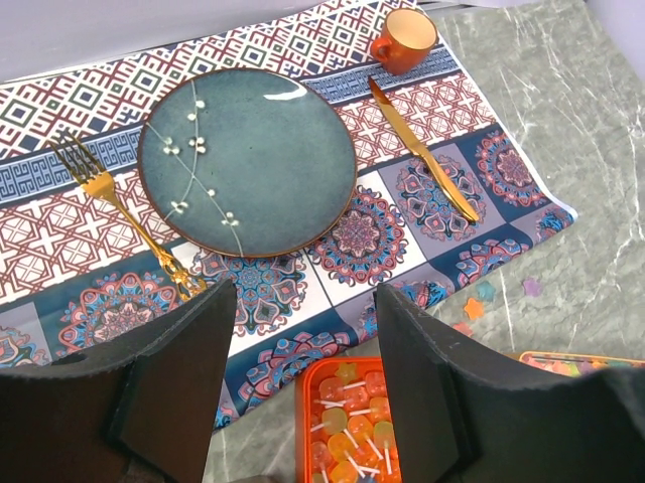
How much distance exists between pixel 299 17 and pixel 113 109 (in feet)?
0.837

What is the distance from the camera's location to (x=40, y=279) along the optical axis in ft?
1.105

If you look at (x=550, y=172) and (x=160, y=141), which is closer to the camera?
(x=160, y=141)

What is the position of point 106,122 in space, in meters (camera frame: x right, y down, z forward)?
(-0.217, -0.124, 0.396)

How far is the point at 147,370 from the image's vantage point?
0.076m

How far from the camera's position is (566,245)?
0.465m

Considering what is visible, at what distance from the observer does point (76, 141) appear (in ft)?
1.232

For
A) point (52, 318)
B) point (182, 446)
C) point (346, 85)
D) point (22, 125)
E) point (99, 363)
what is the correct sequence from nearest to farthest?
point (99, 363)
point (182, 446)
point (52, 318)
point (22, 125)
point (346, 85)

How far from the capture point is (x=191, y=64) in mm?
439

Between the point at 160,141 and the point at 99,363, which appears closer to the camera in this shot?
the point at 99,363

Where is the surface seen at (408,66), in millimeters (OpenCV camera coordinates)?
(107, -216, 478)

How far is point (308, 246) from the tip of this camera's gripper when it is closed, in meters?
0.247

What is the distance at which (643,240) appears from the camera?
49.2 cm

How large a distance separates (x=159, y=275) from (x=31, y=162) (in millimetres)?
164

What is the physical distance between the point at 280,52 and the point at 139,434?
475mm

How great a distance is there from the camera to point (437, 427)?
0.241 ft

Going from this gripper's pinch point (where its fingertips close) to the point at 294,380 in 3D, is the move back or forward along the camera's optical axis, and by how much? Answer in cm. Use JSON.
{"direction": "forward", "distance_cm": 20.4}

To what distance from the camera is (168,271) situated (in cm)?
36.0

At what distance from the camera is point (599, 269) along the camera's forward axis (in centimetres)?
46.3

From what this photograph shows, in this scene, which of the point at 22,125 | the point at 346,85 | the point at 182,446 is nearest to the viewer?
the point at 182,446

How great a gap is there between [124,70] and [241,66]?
4.92 inches

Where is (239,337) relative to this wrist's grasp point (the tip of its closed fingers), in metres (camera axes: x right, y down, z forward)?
(-0.068, 0.067, 0.206)

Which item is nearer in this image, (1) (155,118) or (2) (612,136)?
(1) (155,118)

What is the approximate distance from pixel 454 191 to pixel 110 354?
0.427m

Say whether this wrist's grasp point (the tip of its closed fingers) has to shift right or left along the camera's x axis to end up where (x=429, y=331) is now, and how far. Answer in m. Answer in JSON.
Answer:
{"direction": "right", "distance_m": 0.032}

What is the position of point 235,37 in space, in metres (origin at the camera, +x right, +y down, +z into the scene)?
(-0.101, -0.245, 0.463)

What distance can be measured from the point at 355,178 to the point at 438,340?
323 mm
